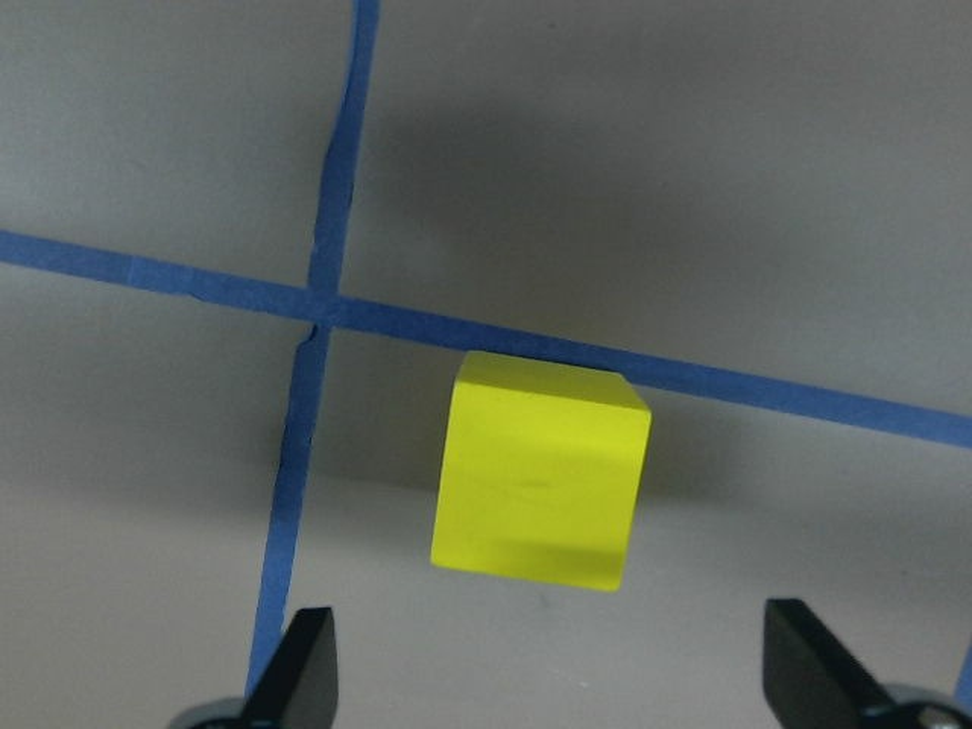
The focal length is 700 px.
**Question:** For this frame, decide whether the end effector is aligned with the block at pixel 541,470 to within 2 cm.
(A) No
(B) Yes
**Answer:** A

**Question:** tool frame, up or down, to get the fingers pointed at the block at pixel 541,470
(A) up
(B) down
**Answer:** A

